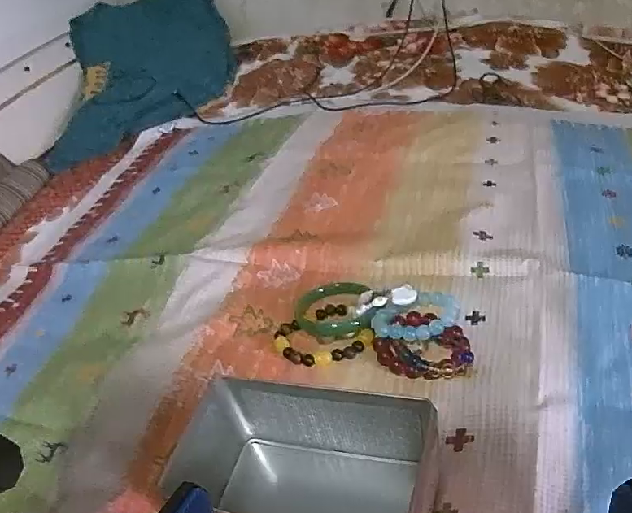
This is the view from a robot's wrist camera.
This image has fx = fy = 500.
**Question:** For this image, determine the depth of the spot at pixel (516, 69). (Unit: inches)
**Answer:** The spot at pixel (516, 69) appears at a camera distance of 32.6 inches.

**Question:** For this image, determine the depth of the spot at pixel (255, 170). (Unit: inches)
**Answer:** The spot at pixel (255, 170) appears at a camera distance of 27.0 inches.

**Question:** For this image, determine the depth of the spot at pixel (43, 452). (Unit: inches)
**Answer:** The spot at pixel (43, 452) appears at a camera distance of 14.2 inches.

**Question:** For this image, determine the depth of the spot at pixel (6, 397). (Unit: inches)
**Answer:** The spot at pixel (6, 397) appears at a camera distance of 16.8 inches.

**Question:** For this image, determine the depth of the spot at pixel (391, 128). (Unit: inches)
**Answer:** The spot at pixel (391, 128) appears at a camera distance of 28.1 inches.

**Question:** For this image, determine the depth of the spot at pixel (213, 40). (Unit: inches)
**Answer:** The spot at pixel (213, 40) appears at a camera distance of 43.5 inches.

